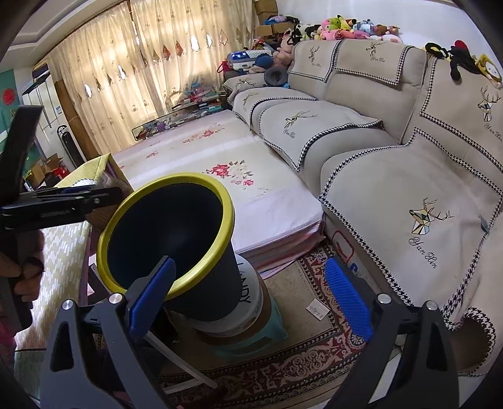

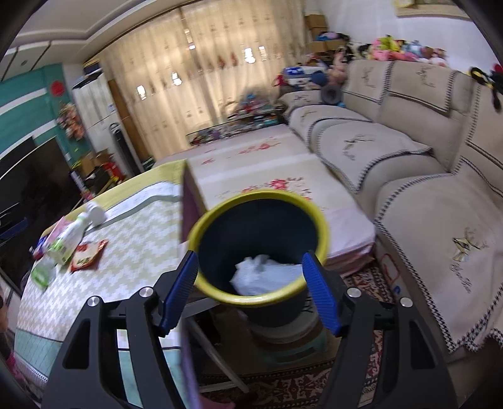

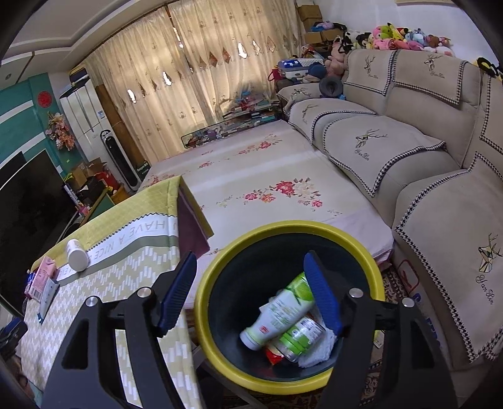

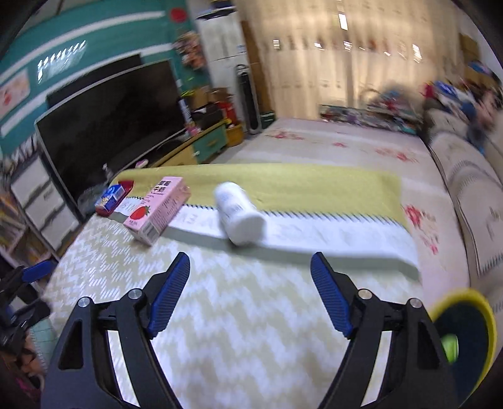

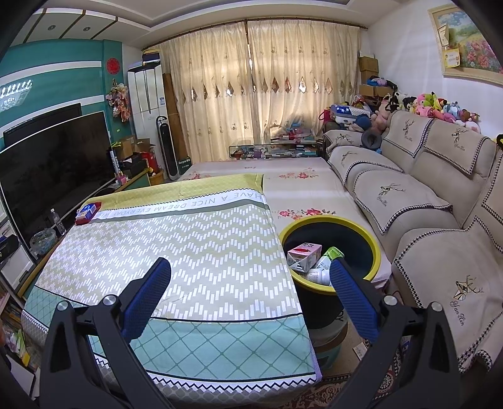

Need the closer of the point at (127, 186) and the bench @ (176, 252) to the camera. bench @ (176, 252)
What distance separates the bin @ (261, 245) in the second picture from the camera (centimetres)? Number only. 43.6
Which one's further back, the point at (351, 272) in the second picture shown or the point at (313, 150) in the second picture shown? point at (313, 150) in the second picture shown
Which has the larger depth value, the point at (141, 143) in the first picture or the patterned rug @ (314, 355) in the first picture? point at (141, 143) in the first picture
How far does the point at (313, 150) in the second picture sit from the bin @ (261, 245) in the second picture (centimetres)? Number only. 123.2
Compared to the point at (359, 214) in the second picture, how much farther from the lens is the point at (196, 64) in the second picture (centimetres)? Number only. 122.7
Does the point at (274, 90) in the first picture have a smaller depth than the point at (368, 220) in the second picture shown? no
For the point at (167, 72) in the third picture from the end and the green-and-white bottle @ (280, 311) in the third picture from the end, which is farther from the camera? point at (167, 72) in the third picture from the end
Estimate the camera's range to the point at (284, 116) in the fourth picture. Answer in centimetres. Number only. 255.1
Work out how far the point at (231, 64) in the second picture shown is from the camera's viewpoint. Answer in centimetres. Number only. 213.9
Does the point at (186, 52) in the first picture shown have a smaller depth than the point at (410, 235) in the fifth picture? no
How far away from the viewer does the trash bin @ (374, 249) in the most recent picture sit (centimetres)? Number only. 35.0
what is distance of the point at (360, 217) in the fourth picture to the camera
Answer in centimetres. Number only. 21.3
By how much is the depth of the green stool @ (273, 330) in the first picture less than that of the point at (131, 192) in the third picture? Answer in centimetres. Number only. 173.2
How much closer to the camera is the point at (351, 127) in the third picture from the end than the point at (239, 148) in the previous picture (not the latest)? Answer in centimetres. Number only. 122.4
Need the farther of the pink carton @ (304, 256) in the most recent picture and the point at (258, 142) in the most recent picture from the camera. point at (258, 142) in the most recent picture
